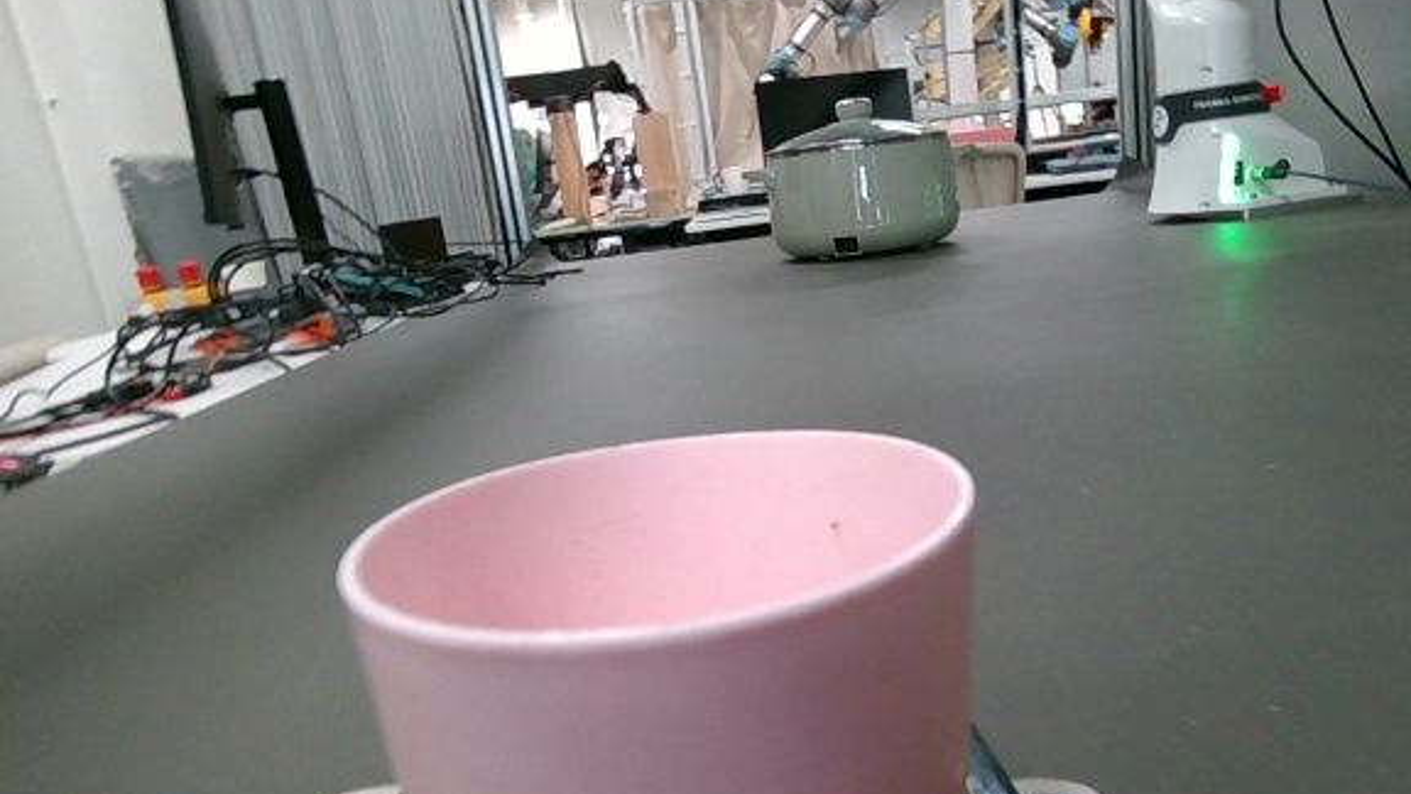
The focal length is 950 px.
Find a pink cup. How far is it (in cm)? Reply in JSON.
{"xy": [667, 667], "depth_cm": 7.8}
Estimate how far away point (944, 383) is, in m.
0.511
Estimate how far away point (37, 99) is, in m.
2.219
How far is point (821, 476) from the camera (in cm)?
13.7
